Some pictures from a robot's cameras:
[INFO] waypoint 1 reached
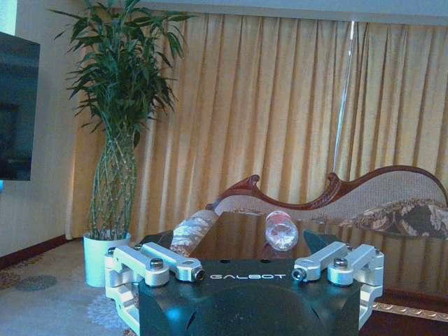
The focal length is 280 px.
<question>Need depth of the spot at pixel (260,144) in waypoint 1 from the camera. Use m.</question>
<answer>2.56 m.</answer>
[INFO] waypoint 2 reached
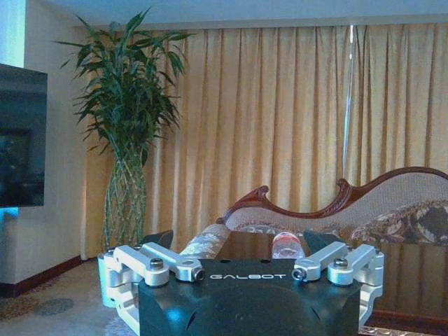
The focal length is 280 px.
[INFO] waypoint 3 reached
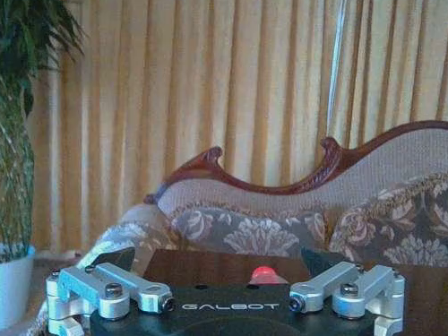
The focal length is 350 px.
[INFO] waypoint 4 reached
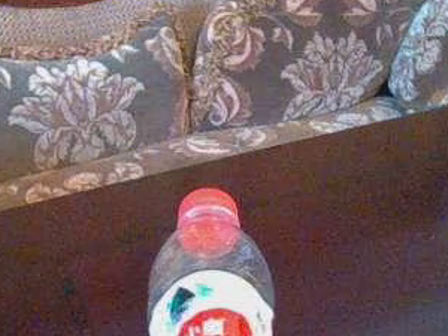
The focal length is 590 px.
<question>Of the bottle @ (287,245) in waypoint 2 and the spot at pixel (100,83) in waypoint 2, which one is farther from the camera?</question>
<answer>The spot at pixel (100,83) in waypoint 2.</answer>
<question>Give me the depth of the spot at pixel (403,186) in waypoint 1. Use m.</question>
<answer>1.91 m.</answer>
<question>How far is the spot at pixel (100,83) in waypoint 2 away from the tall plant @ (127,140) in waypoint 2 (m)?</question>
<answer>0.44 m.</answer>
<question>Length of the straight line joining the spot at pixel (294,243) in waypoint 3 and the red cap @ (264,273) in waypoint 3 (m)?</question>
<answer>1.15 m.</answer>
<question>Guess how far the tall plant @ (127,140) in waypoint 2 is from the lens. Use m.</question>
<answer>2.00 m.</answer>
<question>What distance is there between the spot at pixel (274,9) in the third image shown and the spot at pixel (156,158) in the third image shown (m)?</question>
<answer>1.18 m.</answer>
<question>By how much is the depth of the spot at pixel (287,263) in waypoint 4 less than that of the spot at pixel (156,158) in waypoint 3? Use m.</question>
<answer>1.91 m.</answer>
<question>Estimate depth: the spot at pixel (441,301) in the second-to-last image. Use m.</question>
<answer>0.49 m.</answer>
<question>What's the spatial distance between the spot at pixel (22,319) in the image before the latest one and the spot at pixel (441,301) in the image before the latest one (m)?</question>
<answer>1.86 m.</answer>
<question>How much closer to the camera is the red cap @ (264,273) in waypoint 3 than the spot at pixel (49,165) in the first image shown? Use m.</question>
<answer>1.98 m.</answer>
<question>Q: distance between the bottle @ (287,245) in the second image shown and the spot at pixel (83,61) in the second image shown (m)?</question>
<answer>2.48 m.</answer>
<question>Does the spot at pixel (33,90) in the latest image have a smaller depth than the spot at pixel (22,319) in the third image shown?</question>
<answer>Yep.</answer>
